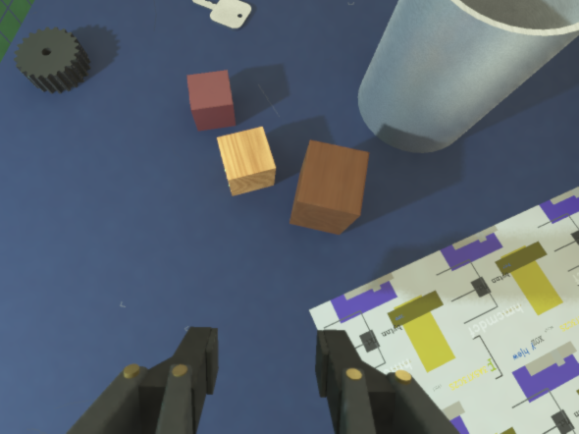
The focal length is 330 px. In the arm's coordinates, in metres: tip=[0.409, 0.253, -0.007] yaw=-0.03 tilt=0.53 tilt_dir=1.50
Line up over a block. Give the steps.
Block: at (330, 188)
Spot straight below the gripper: (264, 336)
Offset right in the picture ≈ 0.031 m
Offset up in the picture ≈ 0.075 m
Picture right, in the arm's axes = (cos(yaw), sin(yaw)) = (cos(-0.03), sin(-0.03)) = (1.000, -0.030)
Picture up, in the arm's axes = (-sin(yaw), cos(yaw)) = (0.030, 1.000)
Move = offset right * picture right + offset up * picture up = 0.031 * (1.000, -0.030) + 0.075 * (0.030, 1.000) = (0.033, 0.074) m
Target = tip + move = (0.409, 0.253) + (0.033, 0.074) = (0.442, 0.327) m
Length of the move = sqrt(0.033^2 + 0.074^2) = 0.081 m
Lined up to begin with (within 0.02 m)? 0.081 >= 0.02, so no
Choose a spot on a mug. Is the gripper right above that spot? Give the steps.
Mug: at (462, 48)
Spot straight below the gripper: (264, 336)
Offset right in the picture ≈ 0.083 m
Offset up in the picture ≈ 0.127 m
Picture right, in the arm's axes = (cos(yaw), sin(yaw)) = (cos(-0.03), sin(-0.03)) = (1.000, -0.030)
Picture up, in the arm's axes = (-sin(yaw), cos(yaw)) = (0.030, 1.000)
Move = offset right * picture right + offset up * picture up = 0.083 * (1.000, -0.030) + 0.127 * (0.030, 1.000) = (0.087, 0.125) m
Target = tip + move = (0.409, 0.253) + (0.087, 0.125) = (0.496, 0.378) m
Length of the move = sqrt(0.087^2 + 0.125^2) = 0.152 m
Lined up (within 0.02 m)? 0.152 >= 0.02, so no
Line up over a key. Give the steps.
Key: at (227, 12)
Spot straight below the gripper: (264, 336)
Offset right in the picture ≈ -0.034 m
Offset up in the picture ≈ 0.237 m
Picture right, in the arm's axes = (cos(yaw), sin(yaw)) = (cos(-0.03), sin(-0.03)) = (1.000, -0.030)
Picture up, in the arm's axes = (-sin(yaw), cos(yaw)) = (0.030, 1.000)
Move = offset right * picture right + offset up * picture up = -0.034 * (1.000, -0.030) + 0.237 * (0.030, 1.000) = (-0.027, 0.238) m
Target = tip + move = (0.409, 0.253) + (-0.027, 0.238) = (0.382, 0.491) m
Length of the move = sqrt((-0.027)^2 + 0.238^2) = 0.240 m
Lined up to begin with (within 0.02 m)? 0.240 >= 0.02, so no
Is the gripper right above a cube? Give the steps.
Cube: at (247, 160)
Spot straight below the gripper: (264, 336)
Offset right in the picture ≈ -0.012 m
Offset up in the picture ≈ 0.098 m
Picture right, in the arm's axes = (cos(yaw), sin(yaw)) = (cos(-0.03), sin(-0.03)) = (1.000, -0.030)
Picture up, in the arm's axes = (-sin(yaw), cos(yaw)) = (0.030, 1.000)
Move = offset right * picture right + offset up * picture up = -0.012 * (1.000, -0.030) + 0.098 * (0.030, 1.000) = (-0.009, 0.098) m
Target = tip + move = (0.409, 0.253) + (-0.009, 0.098) = (0.400, 0.351) m
Length of the move = sqrt((-0.009)^2 + 0.098^2) = 0.098 m
Lined up (within 0.02 m)? 0.098 >= 0.02, so no
